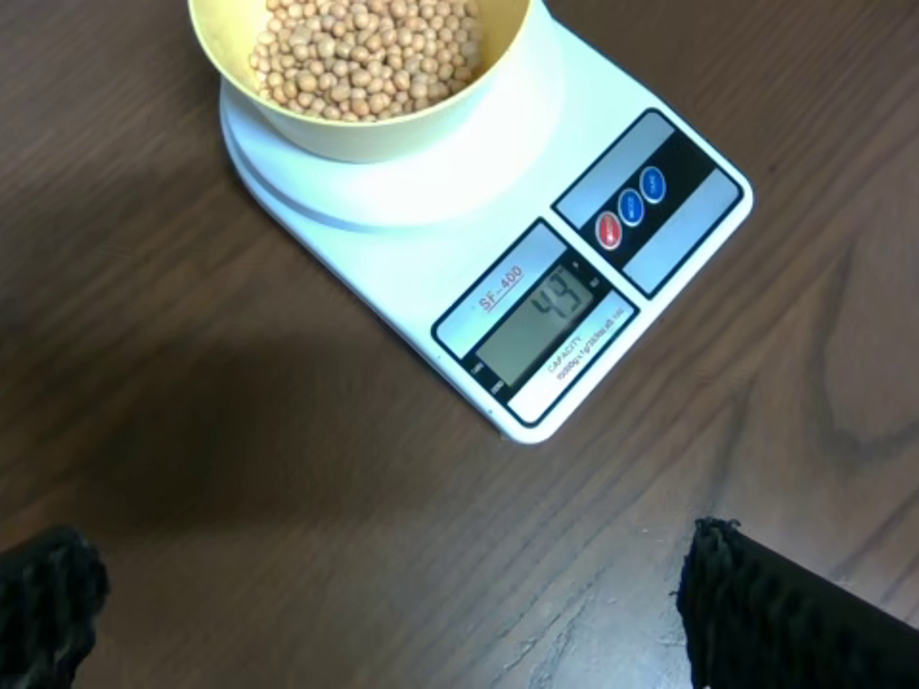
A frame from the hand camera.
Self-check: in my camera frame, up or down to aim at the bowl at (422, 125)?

Up, in its own frame.

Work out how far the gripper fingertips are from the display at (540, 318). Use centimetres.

Roughly 16.7 cm.

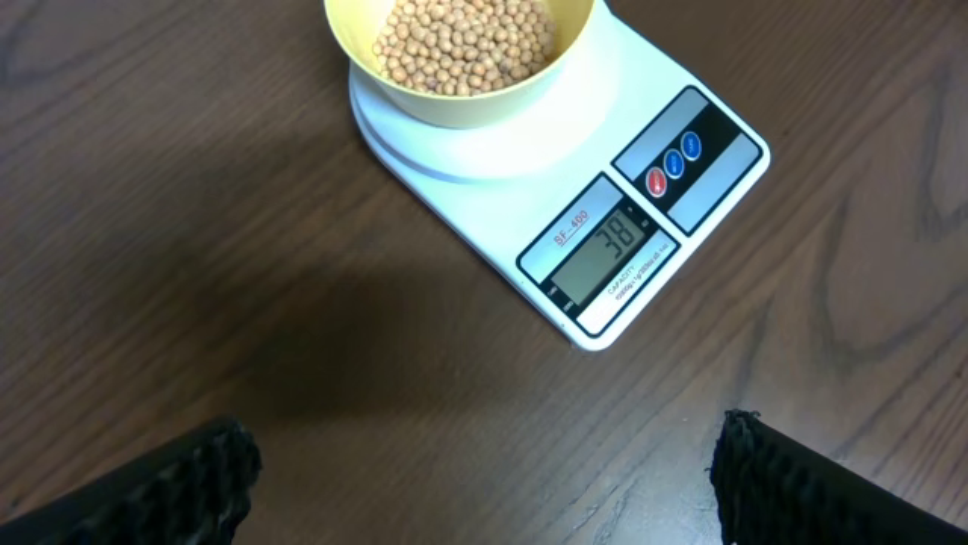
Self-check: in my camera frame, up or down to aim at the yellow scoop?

Up, in its own frame.

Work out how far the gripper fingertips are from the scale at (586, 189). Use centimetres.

Roughly 18.2 cm.

